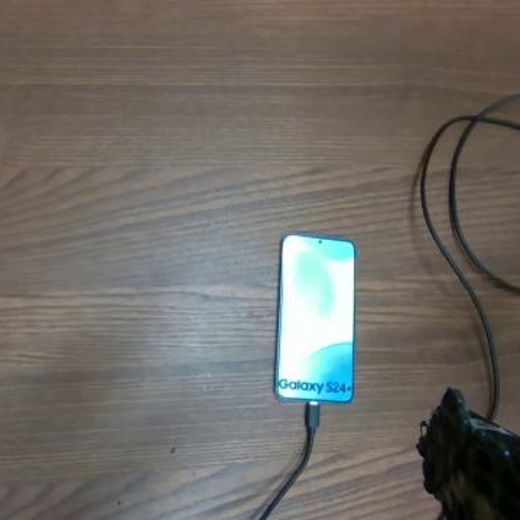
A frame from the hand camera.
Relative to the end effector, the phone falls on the right.
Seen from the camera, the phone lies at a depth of 449 millimetres.
